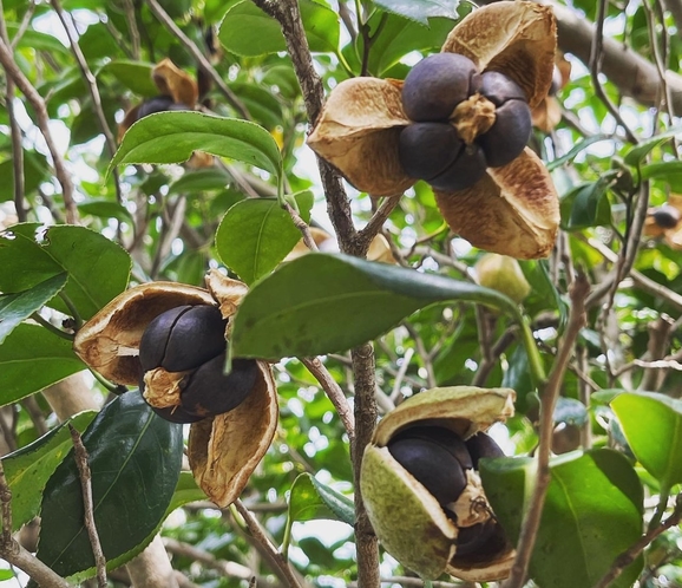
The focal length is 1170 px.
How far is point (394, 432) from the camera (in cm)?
22.6
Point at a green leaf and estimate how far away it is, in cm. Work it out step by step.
Location: (340, 305)
Endpoints: (234, 324), (507, 298)
Apparent size = sqrt((507 - 234)**2 + (324 - 298)**2) = 274 px
True size ~ 4.9 cm
Distance from the camera = focal length * true size / apparent size = 1170 * 4.9 / 274 = 20.9 cm
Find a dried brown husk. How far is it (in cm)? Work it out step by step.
Location: (209, 436)
Endpoints: (122, 294), (254, 466)
Apparent size = sqrt((254 - 122)**2 + (466 - 294)**2) = 217 px
True size ~ 4.7 cm
Distance from the camera = focal length * true size / apparent size = 1170 * 4.7 / 217 = 25.3 cm
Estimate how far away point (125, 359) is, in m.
0.26
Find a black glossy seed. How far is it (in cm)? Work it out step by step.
Location: (183, 338)
Endpoints: (139, 355), (225, 321)
Apparent size = sqrt((225 - 139)**2 + (355 - 321)**2) = 92 px
True size ~ 2.0 cm
Distance from the camera = focal length * true size / apparent size = 1170 * 2.0 / 92 = 25.4 cm
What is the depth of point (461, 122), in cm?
24.1
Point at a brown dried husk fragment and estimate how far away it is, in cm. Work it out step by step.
Location: (234, 442)
Endpoints: (204, 491), (271, 373)
Apparent size = sqrt((271 - 204)**2 + (491 - 373)**2) = 136 px
True size ~ 3.0 cm
Distance from the camera = focal length * true size / apparent size = 1170 * 3.0 / 136 = 25.8 cm
